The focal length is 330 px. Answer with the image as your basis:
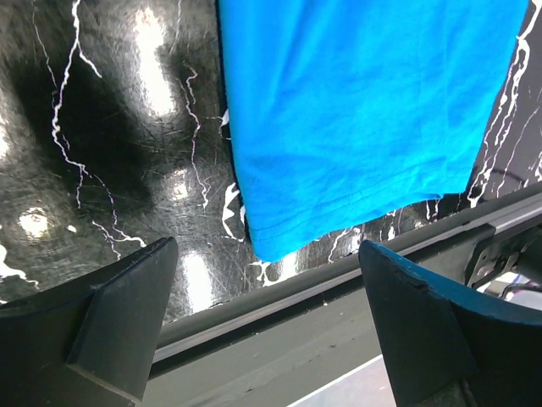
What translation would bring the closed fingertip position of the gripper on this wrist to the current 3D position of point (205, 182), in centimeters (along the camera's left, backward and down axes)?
(3.2, -2.1, -3.2)

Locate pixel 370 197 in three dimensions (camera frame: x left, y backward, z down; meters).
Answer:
(-0.063, -0.213, -0.006)

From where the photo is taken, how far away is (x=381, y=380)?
1.315ft

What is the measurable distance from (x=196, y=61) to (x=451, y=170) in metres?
0.188

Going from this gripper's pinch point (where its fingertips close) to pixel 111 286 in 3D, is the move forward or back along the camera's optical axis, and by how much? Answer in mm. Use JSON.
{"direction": "back", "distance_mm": 59}

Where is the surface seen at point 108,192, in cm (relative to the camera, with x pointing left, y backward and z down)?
(7.4, -14.9, -0.6)

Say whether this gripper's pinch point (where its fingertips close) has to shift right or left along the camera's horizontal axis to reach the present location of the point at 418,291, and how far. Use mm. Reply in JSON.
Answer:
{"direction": "right", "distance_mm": 44}

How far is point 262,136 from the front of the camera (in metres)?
0.165

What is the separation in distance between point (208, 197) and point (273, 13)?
0.303 ft

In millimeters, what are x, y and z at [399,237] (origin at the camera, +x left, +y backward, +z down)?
(-111, -288, 27)

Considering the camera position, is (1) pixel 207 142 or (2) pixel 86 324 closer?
(2) pixel 86 324

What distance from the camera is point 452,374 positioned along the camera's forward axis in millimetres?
76

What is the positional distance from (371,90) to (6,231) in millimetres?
186

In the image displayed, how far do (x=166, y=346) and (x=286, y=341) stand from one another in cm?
9.8

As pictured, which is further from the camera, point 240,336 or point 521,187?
point 521,187

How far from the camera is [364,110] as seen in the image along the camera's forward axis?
0.600 feet

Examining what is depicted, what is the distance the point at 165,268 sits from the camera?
13.4cm

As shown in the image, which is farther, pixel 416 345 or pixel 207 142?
pixel 207 142

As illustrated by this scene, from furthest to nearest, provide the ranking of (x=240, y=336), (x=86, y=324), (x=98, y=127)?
(x=240, y=336)
(x=98, y=127)
(x=86, y=324)

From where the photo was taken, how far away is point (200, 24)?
135 mm

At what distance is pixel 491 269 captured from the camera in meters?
0.380

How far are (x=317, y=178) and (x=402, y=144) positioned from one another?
2.45 inches

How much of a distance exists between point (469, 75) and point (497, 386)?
204 millimetres

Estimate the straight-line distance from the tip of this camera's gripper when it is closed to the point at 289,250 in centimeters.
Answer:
5.3

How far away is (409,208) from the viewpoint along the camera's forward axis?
265 millimetres

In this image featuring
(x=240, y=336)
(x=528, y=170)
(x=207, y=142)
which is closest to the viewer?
(x=207, y=142)

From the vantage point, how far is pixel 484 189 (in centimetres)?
30.8
